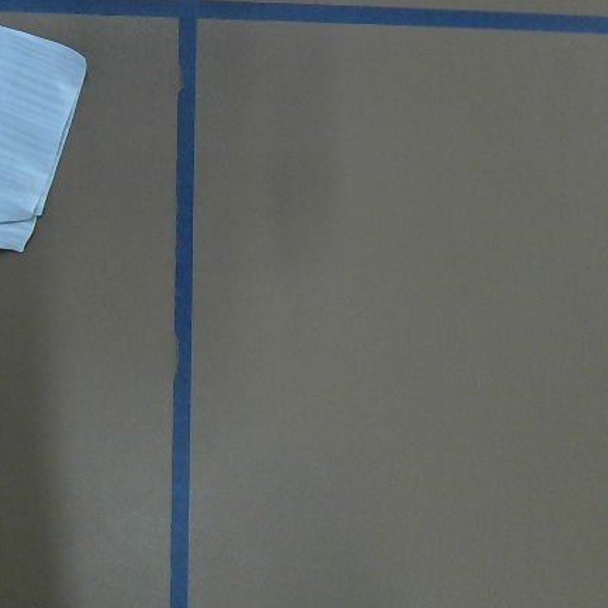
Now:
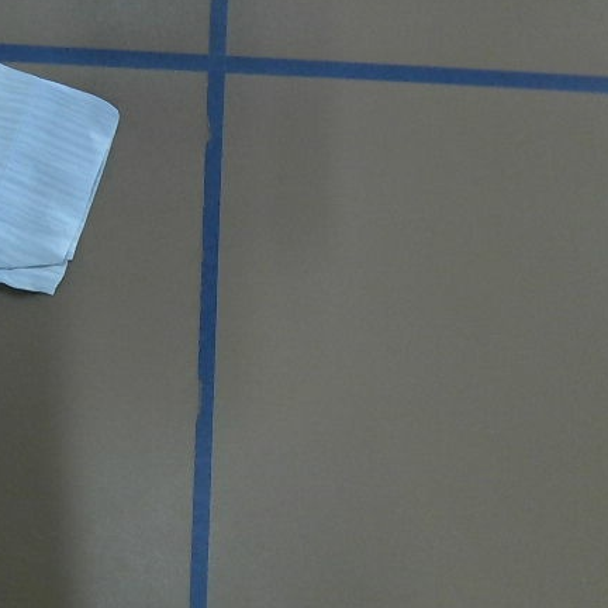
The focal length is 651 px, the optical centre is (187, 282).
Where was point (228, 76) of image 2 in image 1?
[200, 22]
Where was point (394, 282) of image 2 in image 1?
[377, 234]
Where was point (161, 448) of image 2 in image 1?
[137, 409]
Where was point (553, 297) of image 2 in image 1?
[542, 247]
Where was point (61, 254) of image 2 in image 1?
[29, 209]
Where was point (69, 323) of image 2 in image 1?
[40, 281]
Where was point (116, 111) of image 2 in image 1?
[83, 60]
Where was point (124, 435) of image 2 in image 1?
[99, 397]
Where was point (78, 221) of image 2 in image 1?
[46, 175]
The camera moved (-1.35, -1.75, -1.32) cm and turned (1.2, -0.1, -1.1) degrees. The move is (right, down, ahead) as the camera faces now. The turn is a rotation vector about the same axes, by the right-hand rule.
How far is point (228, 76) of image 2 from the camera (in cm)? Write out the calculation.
In image 1: (200, 22)
Lens distortion: small
Corrected for the turn = (200, 22) rotated by (-1.2, 0.1, 1.1) degrees = (206, 38)
Disparity in y = 38 - 76 = -38 px
Pixels from centre = 38 - 282 = -244 px
Depth = (focal length * move down - pixels from centre * move ahead) / disparity = (651 * (-1.75) - (-244) * (-1.32)) / (-38) = (-1139.25 - 322.08) / (-38) = -1461.33 / (-38) = 38.5 cm
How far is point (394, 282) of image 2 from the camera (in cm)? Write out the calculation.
In image 1: (377, 234)
Lens distortion: small
Corrected for the turn = (377, 234) rotated by (-1.2, 0.1, 1.1) degrees = (379, 251)
Disparity in y = 251 - 282 = -31 px
Pixels from centre = 251 - 282 = -31 px
Depth = (focal length * move down - pixels from centre * move ahead) / disparity = (651 * (-1.75) - (-31) * (-1.32)) / (-31) = (-1139.25 - 40.92) / (-31) = -1180.17 / (-31) = 38.1 cm
